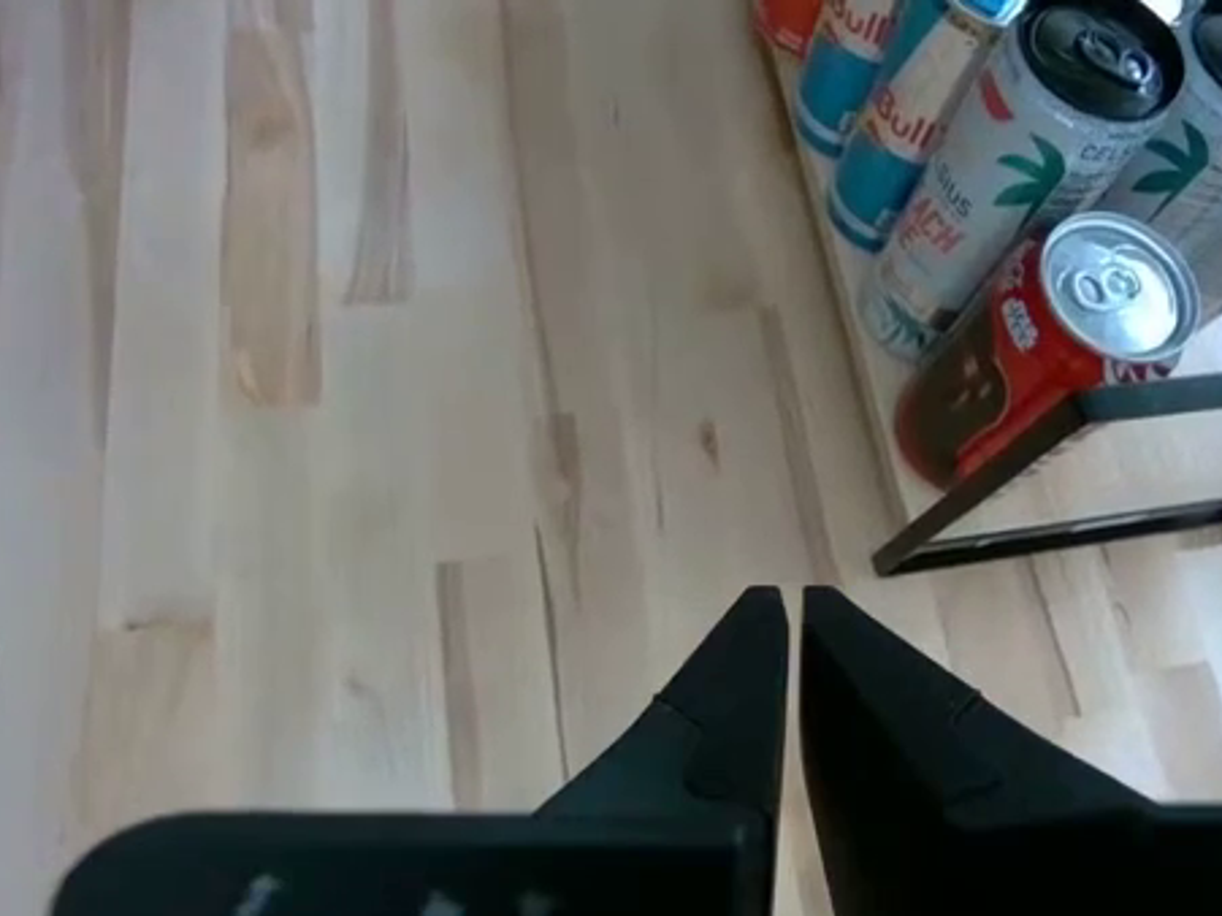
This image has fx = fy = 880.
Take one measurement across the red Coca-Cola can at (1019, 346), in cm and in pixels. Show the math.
Physical span ≈ 11.9 cm
Edge pixels: (898, 408), (1183, 263)
Apparent span = sqrt((1183 - 898)^2 + (408 - 263)^2) = 320 px
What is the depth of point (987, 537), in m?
0.39
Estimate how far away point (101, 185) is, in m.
0.42
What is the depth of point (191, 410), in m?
0.39
